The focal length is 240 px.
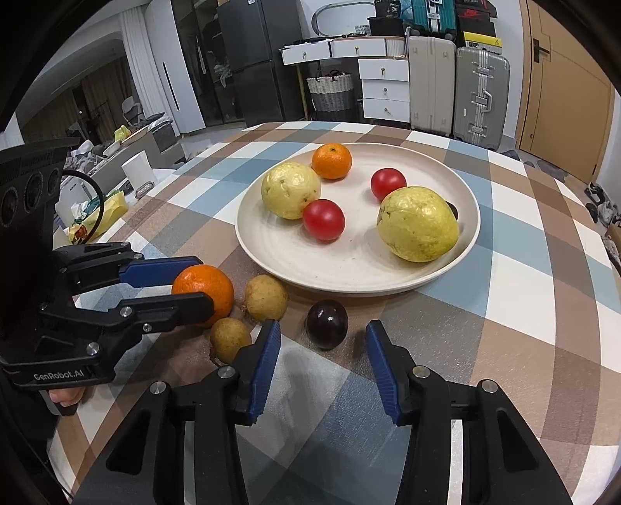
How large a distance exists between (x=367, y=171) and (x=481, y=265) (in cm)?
15.3

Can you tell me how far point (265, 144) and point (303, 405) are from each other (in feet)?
1.273

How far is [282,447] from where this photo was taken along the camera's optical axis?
0.314ft

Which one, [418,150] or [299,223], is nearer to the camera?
[299,223]

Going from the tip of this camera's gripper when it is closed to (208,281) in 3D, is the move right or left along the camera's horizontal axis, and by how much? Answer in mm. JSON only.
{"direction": "left", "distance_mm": 66}

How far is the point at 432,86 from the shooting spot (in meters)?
1.137

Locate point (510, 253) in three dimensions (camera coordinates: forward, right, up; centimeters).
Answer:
(15.3, 15.8, 1.2)

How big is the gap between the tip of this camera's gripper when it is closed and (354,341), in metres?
0.018

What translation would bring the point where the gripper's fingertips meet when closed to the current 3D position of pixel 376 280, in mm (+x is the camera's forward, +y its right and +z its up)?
(22, 34, 29)

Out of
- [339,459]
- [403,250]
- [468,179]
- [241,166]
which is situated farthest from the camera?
[241,166]

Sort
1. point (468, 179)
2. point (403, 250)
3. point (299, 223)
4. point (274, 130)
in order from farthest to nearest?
point (274, 130) → point (468, 179) → point (299, 223) → point (403, 250)

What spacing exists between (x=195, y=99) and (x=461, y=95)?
128.13 inches

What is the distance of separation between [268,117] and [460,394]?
8.642 feet

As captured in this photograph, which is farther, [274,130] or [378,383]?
[274,130]

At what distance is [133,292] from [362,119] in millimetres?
2068

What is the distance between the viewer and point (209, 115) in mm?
2596

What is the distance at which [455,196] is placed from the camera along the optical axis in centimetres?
18.1

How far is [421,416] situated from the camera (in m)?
0.056

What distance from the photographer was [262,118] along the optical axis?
211.1 cm

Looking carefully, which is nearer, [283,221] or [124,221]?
[283,221]

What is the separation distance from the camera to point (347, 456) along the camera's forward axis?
3.54 inches

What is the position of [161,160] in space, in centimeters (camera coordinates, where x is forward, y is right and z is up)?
(106.6, -94.6, 64.1)

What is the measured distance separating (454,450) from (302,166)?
0.211 meters

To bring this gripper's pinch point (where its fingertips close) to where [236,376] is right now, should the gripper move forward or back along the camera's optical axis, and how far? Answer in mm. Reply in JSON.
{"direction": "back", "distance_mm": 55}

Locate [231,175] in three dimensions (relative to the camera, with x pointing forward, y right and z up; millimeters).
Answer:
(297, -126, 130)

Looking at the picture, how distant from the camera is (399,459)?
0.277ft

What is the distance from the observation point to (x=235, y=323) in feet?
0.402
